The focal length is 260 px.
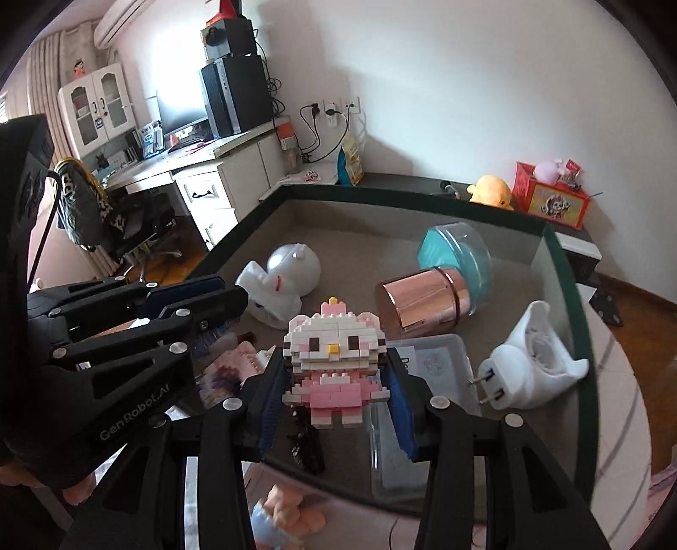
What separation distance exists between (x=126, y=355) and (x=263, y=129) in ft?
3.901

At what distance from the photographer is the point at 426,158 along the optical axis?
103.6cm

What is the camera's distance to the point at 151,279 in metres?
1.513

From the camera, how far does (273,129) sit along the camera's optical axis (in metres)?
1.035

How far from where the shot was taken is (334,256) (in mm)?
252

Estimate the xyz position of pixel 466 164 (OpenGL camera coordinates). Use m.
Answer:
(0.606, 0.571, -0.974)

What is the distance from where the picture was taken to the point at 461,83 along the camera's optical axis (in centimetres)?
72.0

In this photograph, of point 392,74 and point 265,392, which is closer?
point 265,392

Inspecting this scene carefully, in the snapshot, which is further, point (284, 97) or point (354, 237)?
point (284, 97)

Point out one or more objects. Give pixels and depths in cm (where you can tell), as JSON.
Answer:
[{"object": "clear plastic case", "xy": [448, 372]}, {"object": "black clip", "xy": [309, 449], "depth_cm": 12.7}, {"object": "doll", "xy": [284, 521]}]

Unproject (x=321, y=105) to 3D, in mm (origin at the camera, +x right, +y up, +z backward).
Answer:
(-58, 875, -1013)

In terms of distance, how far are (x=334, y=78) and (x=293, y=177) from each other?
526 mm

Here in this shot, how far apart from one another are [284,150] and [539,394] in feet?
4.250

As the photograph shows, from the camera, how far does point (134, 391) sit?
0.195 feet

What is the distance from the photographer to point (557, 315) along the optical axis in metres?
0.139

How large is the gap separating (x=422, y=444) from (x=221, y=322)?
112mm

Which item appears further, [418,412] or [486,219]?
[486,219]

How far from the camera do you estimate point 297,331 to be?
110 mm
